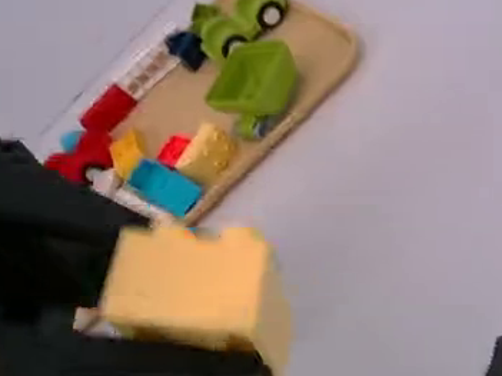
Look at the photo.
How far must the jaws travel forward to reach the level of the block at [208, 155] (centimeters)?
About 35.9cm, forward only.
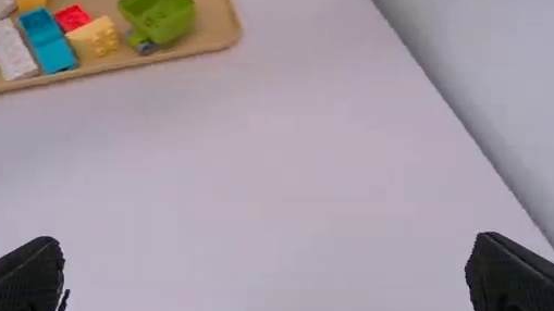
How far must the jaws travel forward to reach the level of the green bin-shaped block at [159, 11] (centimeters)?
About 40.9cm, forward only.
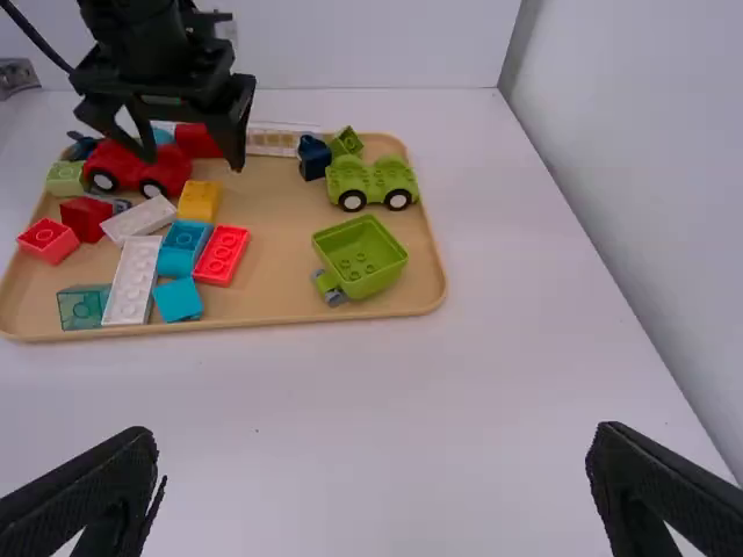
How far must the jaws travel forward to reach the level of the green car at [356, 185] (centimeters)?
About 39.0cm, forward only.
